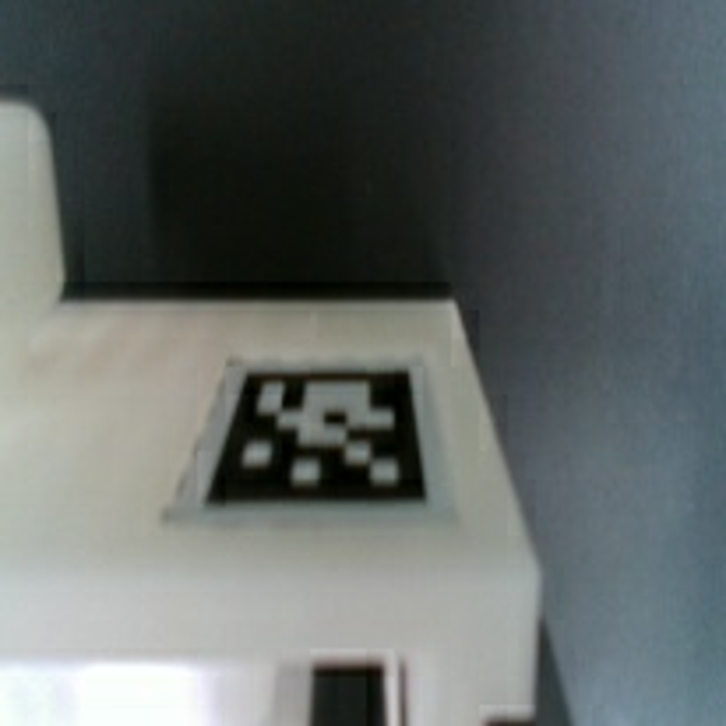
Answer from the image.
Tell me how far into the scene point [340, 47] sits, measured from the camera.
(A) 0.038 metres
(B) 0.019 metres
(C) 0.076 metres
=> (C)
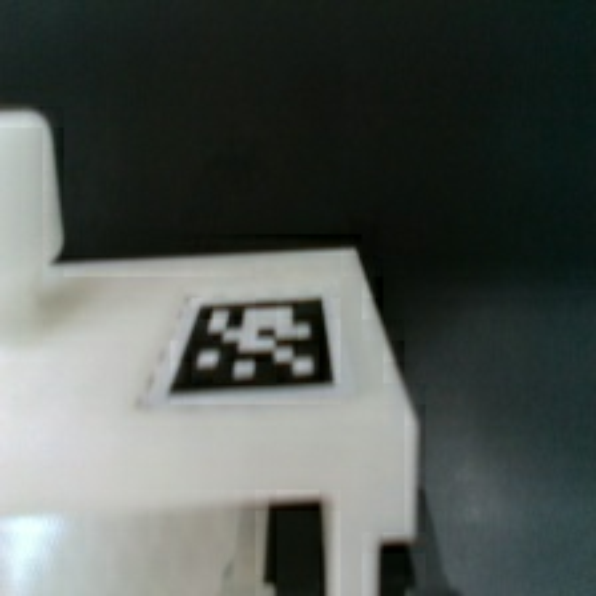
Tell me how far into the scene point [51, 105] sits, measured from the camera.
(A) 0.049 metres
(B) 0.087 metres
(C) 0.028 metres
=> (B)
